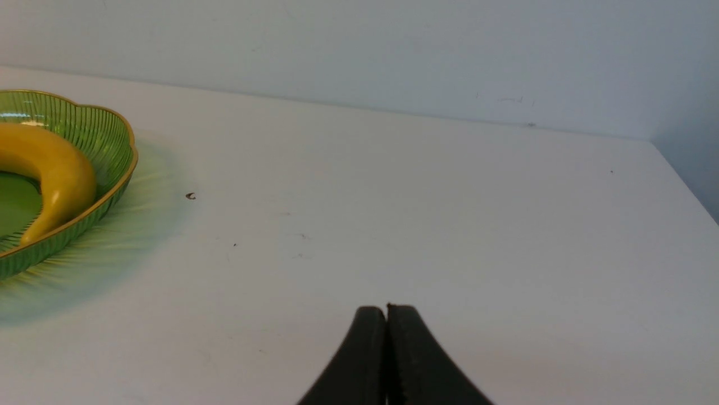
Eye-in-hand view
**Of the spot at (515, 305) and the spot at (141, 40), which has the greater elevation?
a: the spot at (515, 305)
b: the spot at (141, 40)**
b

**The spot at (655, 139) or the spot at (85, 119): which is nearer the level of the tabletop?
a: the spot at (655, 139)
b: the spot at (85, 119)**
a

